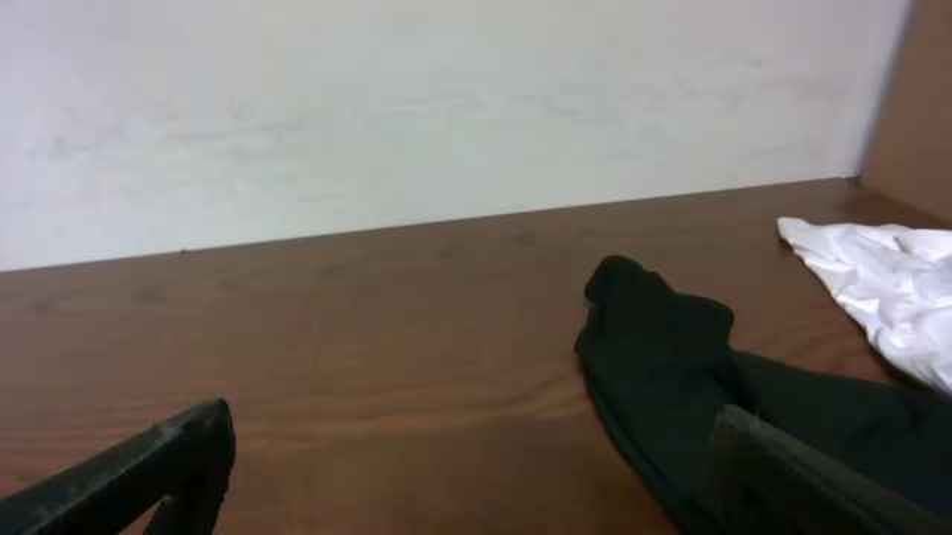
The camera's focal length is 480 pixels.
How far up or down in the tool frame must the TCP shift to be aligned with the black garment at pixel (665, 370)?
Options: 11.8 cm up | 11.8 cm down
11.8 cm down
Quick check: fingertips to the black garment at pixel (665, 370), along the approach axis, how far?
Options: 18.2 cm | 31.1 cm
18.2 cm
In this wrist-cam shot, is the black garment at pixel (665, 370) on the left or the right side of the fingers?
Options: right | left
right
